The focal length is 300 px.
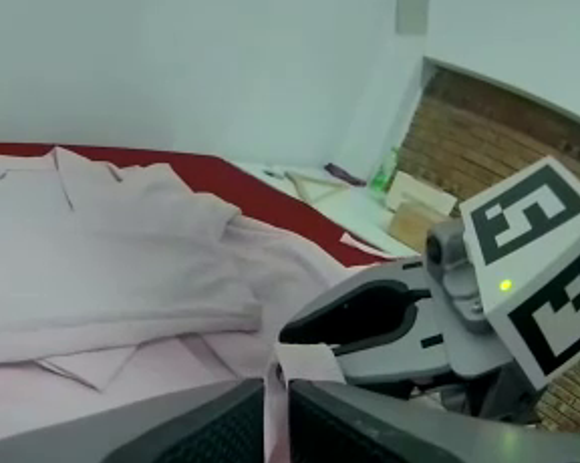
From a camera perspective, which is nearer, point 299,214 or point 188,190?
point 188,190

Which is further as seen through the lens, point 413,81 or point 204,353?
point 413,81

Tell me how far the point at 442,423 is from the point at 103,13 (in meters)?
0.66

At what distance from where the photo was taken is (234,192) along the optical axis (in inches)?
22.48

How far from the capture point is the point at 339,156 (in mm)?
1357

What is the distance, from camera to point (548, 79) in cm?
96.6

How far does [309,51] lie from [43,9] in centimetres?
73.0

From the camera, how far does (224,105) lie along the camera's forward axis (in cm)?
73.9

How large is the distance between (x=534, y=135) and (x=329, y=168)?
3.138ft

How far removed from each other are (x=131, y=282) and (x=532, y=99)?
1.57m

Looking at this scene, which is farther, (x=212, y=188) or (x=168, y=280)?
(x=212, y=188)

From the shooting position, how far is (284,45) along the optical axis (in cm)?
78.5

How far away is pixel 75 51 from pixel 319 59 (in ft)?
2.44

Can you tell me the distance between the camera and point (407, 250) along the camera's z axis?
2.141 feet

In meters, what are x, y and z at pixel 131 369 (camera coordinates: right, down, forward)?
(-0.095, 0.084, 0.162)

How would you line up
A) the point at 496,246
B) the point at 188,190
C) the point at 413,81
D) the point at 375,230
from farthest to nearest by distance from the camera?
the point at 413,81 → the point at 375,230 → the point at 188,190 → the point at 496,246

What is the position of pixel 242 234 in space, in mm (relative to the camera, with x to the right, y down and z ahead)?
(-59, 4, 378)

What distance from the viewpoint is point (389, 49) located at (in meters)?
1.23

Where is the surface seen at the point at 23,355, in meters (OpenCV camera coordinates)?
(-0.146, 0.068, 0.127)

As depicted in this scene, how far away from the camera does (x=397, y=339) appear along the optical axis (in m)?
0.15

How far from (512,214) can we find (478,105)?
1484 mm

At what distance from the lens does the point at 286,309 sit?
0.915 ft

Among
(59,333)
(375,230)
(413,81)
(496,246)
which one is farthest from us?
(413,81)
